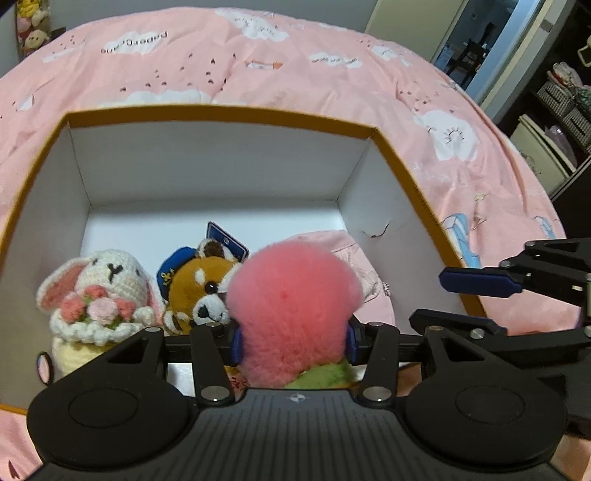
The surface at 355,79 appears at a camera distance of 55 cm.
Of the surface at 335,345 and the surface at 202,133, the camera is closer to the surface at 335,345.
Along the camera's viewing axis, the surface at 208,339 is 9 cm out.
